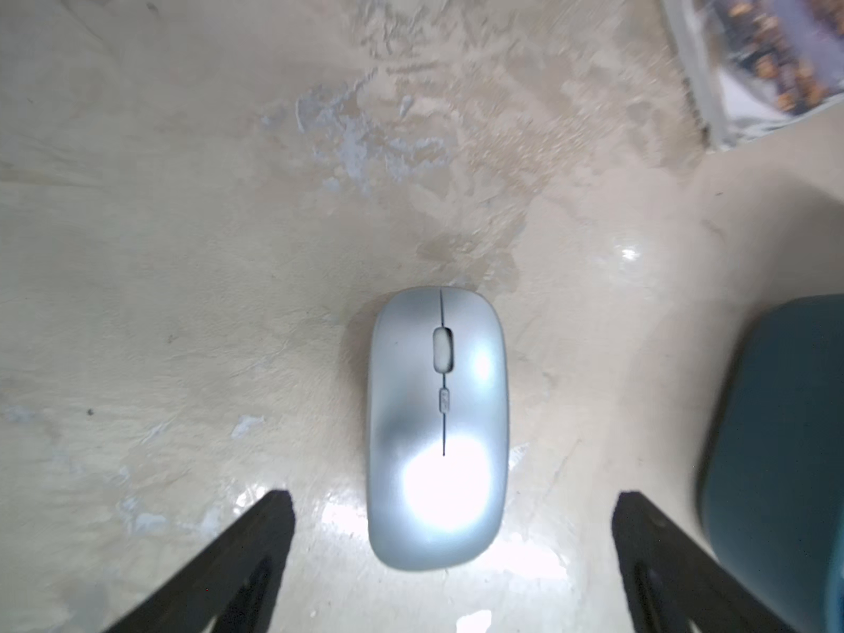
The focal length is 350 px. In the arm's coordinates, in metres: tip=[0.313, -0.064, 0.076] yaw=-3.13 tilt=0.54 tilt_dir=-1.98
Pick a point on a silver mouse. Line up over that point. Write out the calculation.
Silver mouse: pixel (438, 428)
Where the gripper would land: (435, 456)
Gap right in the image ≈ 0.001 m
Gap up in the image ≈ 0.010 m
Image right, in the arm's axes = (cos(yaw), sin(yaw)) = (cos(-3.13), sin(-3.13)) = (-1.000, -0.012)
Image up, in the arm's axes = (-sin(yaw), cos(yaw)) = (0.012, -1.000)
Move = gap right · image right + gap up · image up = 0.001 · (-1.000, -0.012) + 0.010 · (0.012, -1.000) = (-0.001, -0.010) m
New position = tip + move = (0.313, -0.064) + (-0.001, -0.010) = (0.312, -0.074) m
Length of the move = √((-0.001)² + (-0.010)²) = 0.010 m
Already lined up (within 0.02 m)? 0.010 < 0.02, so yes
